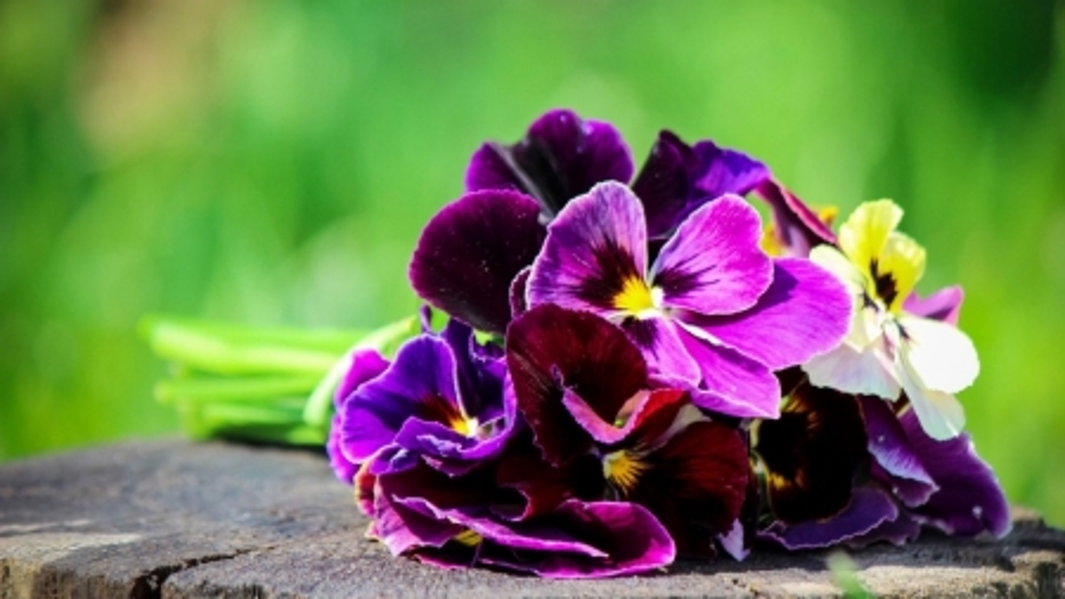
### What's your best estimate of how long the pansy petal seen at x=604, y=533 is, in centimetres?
Approximately 3.2 cm.

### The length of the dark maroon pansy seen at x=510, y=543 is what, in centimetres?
It measures roughly 5.4 cm.

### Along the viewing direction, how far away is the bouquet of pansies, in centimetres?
Around 33.7 cm.

